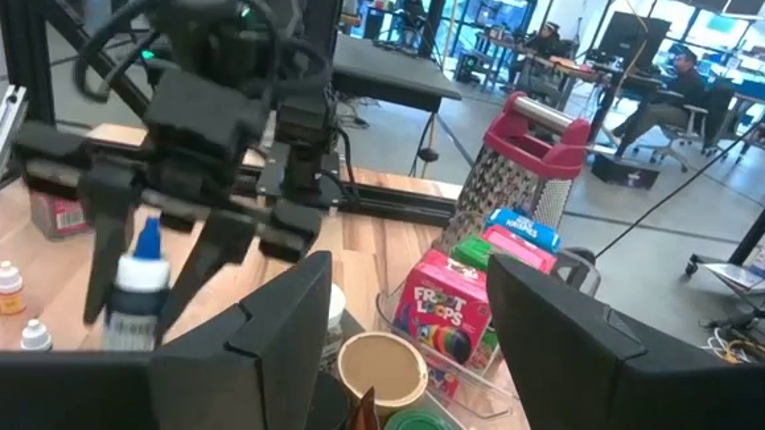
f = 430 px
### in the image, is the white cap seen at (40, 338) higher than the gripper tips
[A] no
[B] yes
[A] no

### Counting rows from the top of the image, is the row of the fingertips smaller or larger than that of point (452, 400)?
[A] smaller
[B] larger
[A] smaller

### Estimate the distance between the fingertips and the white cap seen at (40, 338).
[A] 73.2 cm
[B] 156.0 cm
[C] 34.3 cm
[C] 34.3 cm

